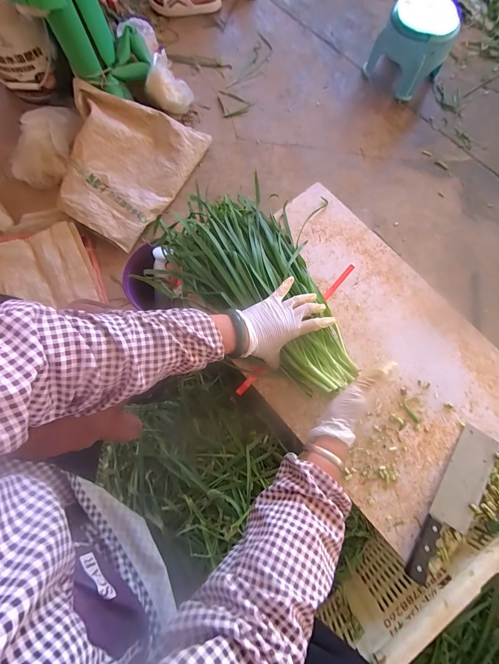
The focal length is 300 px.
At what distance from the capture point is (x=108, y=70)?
0.960m

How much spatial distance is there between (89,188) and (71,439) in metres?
0.807

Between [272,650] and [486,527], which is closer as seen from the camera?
[272,650]

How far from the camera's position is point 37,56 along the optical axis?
933mm

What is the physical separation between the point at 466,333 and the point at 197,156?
3.217ft

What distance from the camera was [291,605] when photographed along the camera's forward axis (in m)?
0.289

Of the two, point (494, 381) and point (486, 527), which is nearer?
point (486, 527)

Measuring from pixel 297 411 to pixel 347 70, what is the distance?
1475 mm

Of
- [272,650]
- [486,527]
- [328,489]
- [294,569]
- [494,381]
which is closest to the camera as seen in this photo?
[272,650]

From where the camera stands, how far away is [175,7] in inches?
50.31

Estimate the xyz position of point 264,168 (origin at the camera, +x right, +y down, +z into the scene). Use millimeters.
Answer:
(60, -595, 1081)

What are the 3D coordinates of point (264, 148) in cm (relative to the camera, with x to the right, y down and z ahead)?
(6.2, -69.5, 111.7)

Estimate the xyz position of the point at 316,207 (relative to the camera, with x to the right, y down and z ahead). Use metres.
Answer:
(0.150, -0.275, 0.647)

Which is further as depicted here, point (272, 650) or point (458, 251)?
point (458, 251)

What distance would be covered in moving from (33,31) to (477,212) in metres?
1.481

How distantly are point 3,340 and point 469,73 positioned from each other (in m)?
1.850

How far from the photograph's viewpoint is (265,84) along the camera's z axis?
1219mm

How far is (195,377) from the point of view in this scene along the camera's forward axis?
28.74 inches

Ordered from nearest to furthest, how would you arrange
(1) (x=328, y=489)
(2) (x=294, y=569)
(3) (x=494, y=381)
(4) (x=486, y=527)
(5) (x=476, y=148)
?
(2) (x=294, y=569), (1) (x=328, y=489), (4) (x=486, y=527), (3) (x=494, y=381), (5) (x=476, y=148)

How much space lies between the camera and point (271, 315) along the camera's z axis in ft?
1.546

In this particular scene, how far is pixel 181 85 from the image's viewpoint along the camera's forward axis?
42.07 inches

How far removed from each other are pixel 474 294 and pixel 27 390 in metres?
1.184

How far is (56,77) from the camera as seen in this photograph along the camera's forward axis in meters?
1.011
